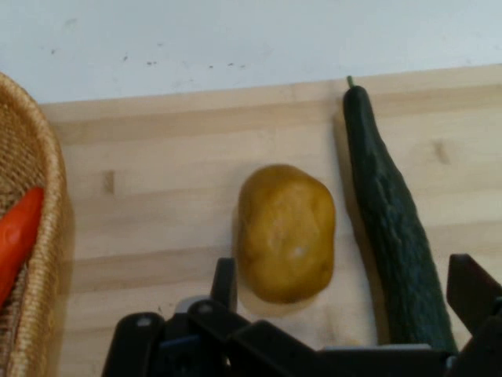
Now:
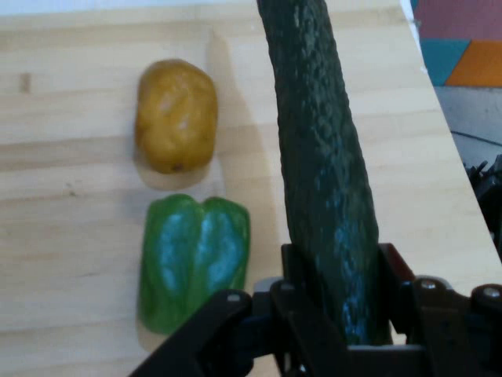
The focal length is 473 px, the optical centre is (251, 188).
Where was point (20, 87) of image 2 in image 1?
[103, 188]
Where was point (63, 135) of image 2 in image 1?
[152, 246]
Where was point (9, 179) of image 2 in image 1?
[93, 303]
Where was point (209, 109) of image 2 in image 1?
[327, 229]
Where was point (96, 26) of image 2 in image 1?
[183, 113]
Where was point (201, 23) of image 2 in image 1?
[298, 105]
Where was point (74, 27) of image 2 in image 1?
[160, 114]
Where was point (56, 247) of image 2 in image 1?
out of view
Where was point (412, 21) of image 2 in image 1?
out of view
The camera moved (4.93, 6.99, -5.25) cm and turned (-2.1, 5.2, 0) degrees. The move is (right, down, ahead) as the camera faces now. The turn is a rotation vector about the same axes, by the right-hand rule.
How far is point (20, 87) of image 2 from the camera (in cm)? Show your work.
Match in image 1: (103, 188)
Lens distortion: small
Corrected for the turn = (103, 188) rotated by (2.1, -5.2, 0) degrees = (54, 170)
Disparity in y = 170 - 87 = 83 px
Pixels from centre = 170 - 188 = -18 px
Depth = (focal length × move down - pixels from centre × move ahead) / disparity = (473 × 6.99 - (-18) × (-5.25)) / 83 = (3306.27 - 94.5) / 83 = 3211.77 / 83 = 38.7 cm
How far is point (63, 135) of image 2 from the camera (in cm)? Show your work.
Match in image 1: (152, 246)
Lens distortion: small
Corrected for the turn = (152, 246) rotated by (2.1, -5.2, 0) degrees = (107, 230)
Disparity in y = 230 - 135 = 95 px
Pixels from centre = 230 - 188 = 42 px
Depth = (focal length × move down - pixels from centre × move ahead) / disparity = (473 × 6.99 - 42 × (-5.25)) / 95 = (3306.27 - (-220.5)) / 95 = 3526.77 / 95 = 37.1 cm
